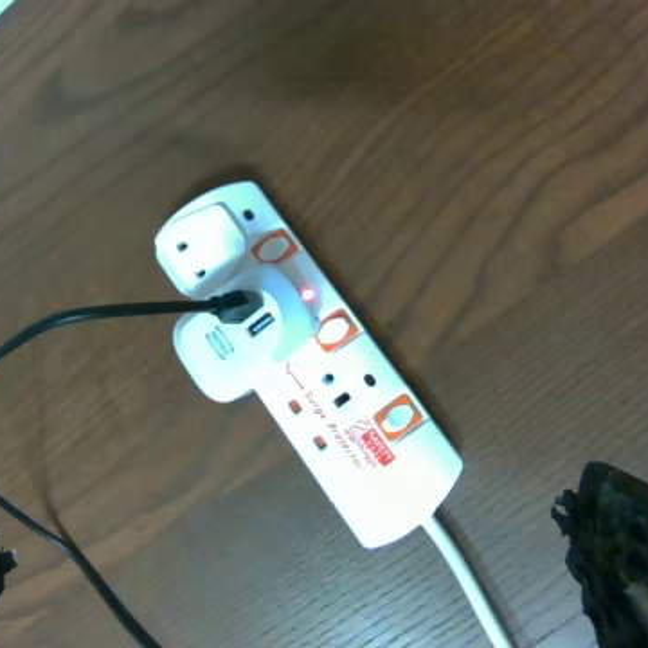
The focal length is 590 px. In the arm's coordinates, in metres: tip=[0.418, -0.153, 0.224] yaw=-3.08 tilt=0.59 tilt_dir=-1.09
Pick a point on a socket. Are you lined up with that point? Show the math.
Socket: at (328, 389)
Going straight down, the gripper lands at: (367, 432)
Offset right in the image ≈ -0.019 m
Offset up in the image ≈ 0.021 m
Image right, in the arm's axes = (cos(yaw), sin(yaw)) = (cos(-3.08), sin(-3.08)) = (-0.998, -0.062)
Image up, in the arm's axes = (-sin(yaw), cos(yaw)) = (0.062, -0.998)
Move = offset right × image right + offset up × image up = -0.019 × (-0.998, -0.062) + 0.021 × (0.062, -0.998) = (0.020, -0.020) m
New position = tip + move = (0.418, -0.153) + (0.020, -0.020) = (0.438, -0.173) m
Distance to move = √(0.020² + (-0.020)²) = 0.028 m
Lined up (within 0.02 m)? 0.028 ≥ 0.02, so no
